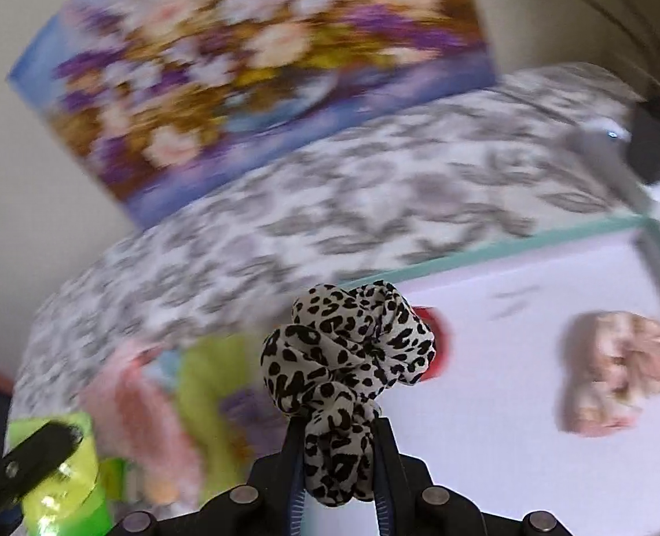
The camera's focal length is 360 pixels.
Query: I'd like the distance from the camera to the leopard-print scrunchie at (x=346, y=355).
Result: ~12.1 centimeters
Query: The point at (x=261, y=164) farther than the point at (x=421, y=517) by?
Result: ~42.7 centimeters
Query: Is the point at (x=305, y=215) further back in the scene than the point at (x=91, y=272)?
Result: no
